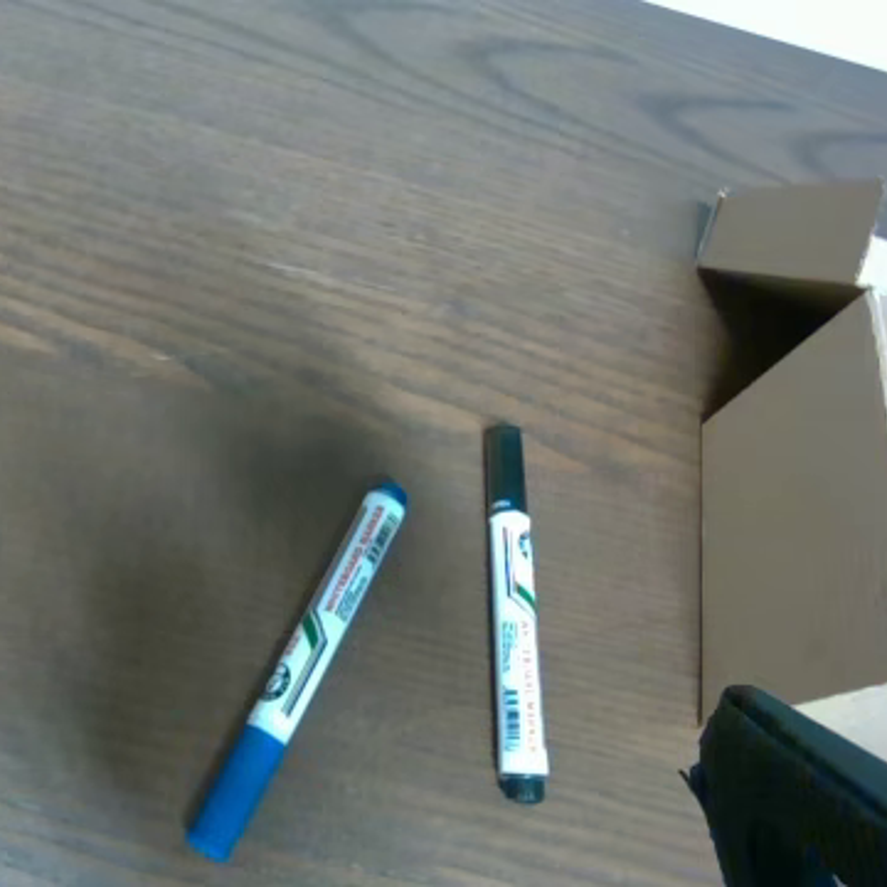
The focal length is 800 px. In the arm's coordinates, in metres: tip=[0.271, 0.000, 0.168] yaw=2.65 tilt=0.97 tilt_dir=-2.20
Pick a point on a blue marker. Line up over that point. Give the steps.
Blue marker: pixel (255, 760)
Going straight down, the gripper lands at: (216, 817)
Gap right in the picture ≈ 0.011 m
Gap up in the picture ≈ 0.016 m
Picture right, in the arm's axes = (cos(yaw), sin(yaw)) = (cos(2.65), sin(2.65)) = (-0.882, 0.472)
Picture up, in the arm's axes = (-sin(yaw), cos(yaw)) = (-0.472, -0.882)
Move = gap right * picture right + gap up * picture up = 0.011 * (-0.882, 0.472) + 0.016 * (-0.472, -0.882) = (-0.017, -0.009) m
Goal = tip + move = (0.271, 0.000) + (-0.017, -0.009) = (0.254, -0.009) m
Length of the move = sqrt((-0.017)^2 + (-0.009)^2) = 0.019 m
Lined up already (within 0.02 m)? 0.019 < 0.02, so yes
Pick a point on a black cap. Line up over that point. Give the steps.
Black cap: pixel (506, 454)
Going straight down, the gripper lands at: (216, 817)
Gap right in the picture ≈ 0.105 m
Gap up in the picture ≈ 0.133 m
Picture right, in the arm's axes = (cos(yaw), sin(yaw)) = (cos(2.65), sin(2.65)) = (-0.882, 0.472)
Picture up, in the arm's axes = (-sin(yaw), cos(yaw)) = (-0.472, -0.882)
Move = gap right * picture right + gap up * picture up = 0.105 * (-0.882, 0.472) + 0.133 * (-0.472, -0.882) = (-0.155, -0.068) m
Goal = tip + move = (0.271, 0.000) + (-0.155, -0.068) = (0.116, -0.068) m
Length of the move = sqrt((-0.155)^2 + (-0.068)^2) = 0.169 m
Lined up already (within 0.02 m)? 0.169 >= 0.02, so no
